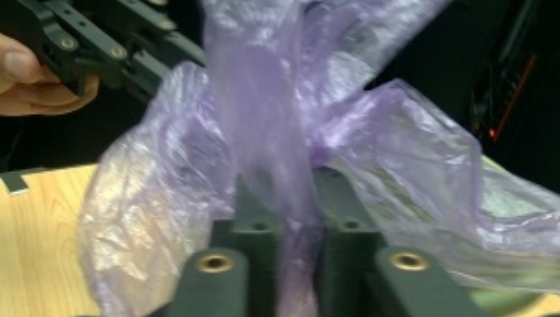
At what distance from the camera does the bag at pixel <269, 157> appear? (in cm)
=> The camera sees the bag at pixel <269, 157> at a depth of 9.0 centimeters.
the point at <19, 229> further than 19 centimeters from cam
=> Yes
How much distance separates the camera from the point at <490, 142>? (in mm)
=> Relative to the camera, the point at <490, 142> sits at a depth of 2002 millimeters.
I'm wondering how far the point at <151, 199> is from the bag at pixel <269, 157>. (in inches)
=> The actual distance between the bag at pixel <269, 157> and the point at <151, 199> is close to 2.1 inches.
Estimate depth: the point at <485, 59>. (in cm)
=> The point at <485, 59> lies at roughly 151.8 centimeters from the camera.
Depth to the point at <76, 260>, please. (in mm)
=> From the viewpoint of this photo, the point at <76, 260> is 382 millimeters away.
